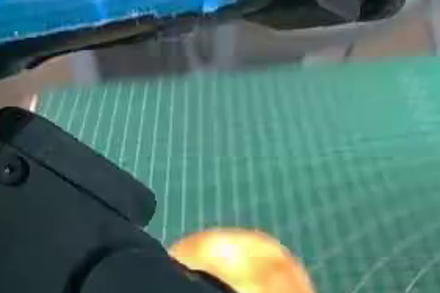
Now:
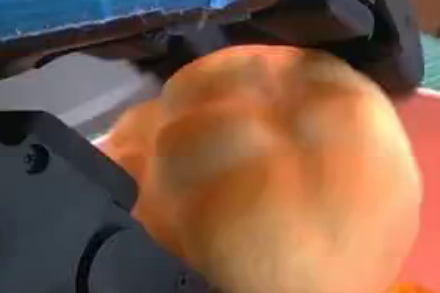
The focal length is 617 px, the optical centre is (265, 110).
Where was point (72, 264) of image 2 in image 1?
on the gripper
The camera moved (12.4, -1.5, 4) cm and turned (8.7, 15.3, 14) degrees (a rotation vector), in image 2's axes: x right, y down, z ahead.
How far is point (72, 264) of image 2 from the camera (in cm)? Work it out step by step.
Match in image 1: it moves with the camera, so can't triangulate
Estimated depth ≈ 8.9 cm
